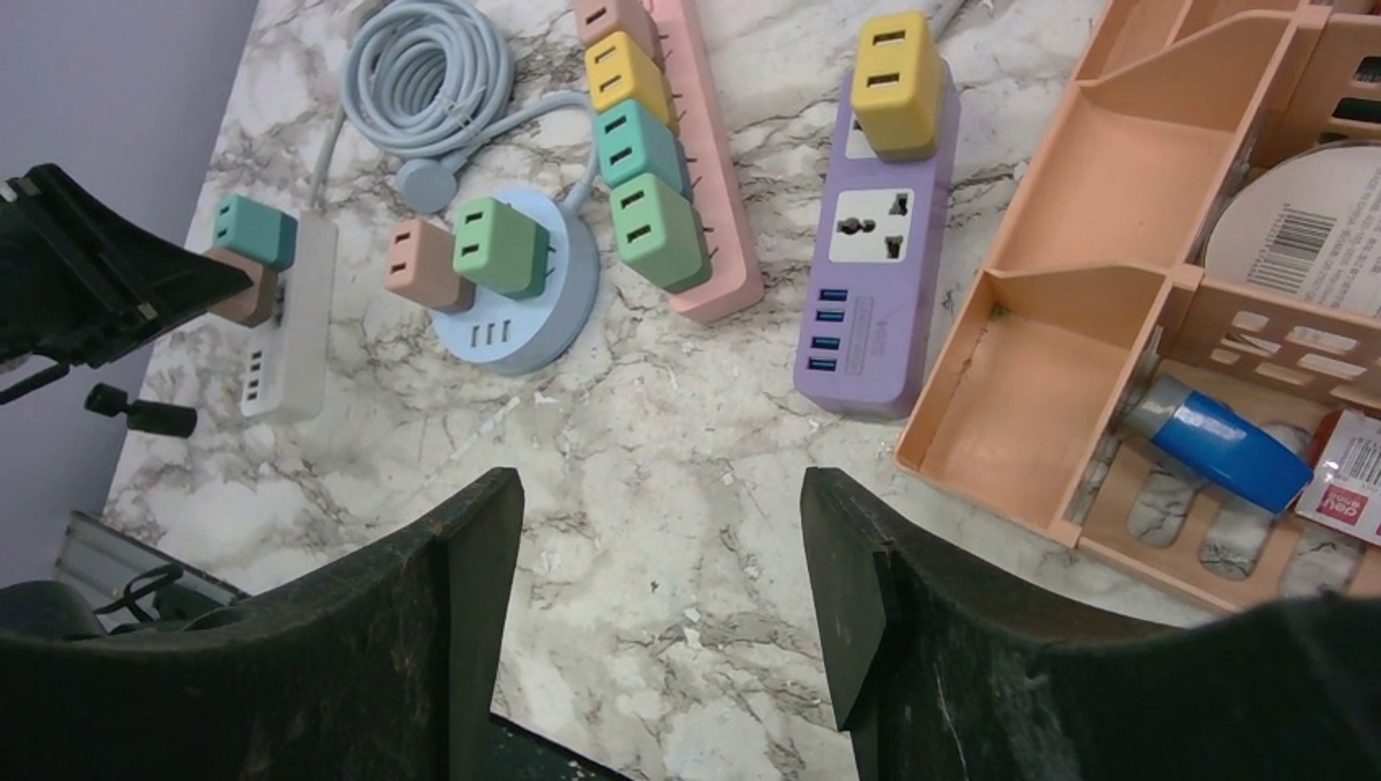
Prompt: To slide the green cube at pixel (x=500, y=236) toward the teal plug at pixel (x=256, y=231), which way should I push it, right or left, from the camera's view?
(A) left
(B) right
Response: A

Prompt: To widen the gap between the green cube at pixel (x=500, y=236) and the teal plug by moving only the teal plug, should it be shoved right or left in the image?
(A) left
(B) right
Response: A

